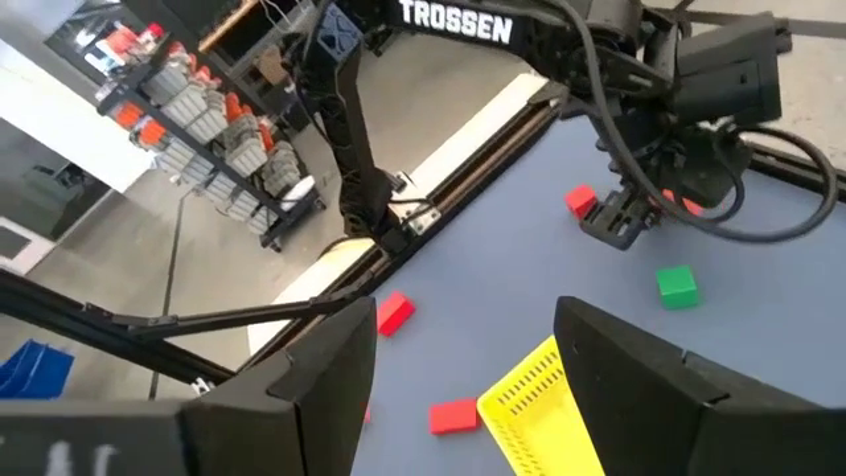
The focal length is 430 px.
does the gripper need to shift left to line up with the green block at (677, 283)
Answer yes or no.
no
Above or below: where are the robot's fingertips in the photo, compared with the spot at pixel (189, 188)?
The robot's fingertips appear below the spot at pixel (189, 188) in the photo.
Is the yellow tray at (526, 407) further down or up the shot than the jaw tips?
In the shot, the yellow tray at (526, 407) appears further down.
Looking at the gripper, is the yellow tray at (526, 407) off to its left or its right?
Right!
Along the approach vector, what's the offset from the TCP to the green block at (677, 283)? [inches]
Roughly 10.7 in.
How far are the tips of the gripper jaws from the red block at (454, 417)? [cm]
41.2 cm away.
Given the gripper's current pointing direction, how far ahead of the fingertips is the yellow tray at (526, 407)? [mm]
256 mm forward.
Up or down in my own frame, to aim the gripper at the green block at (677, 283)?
Go down.
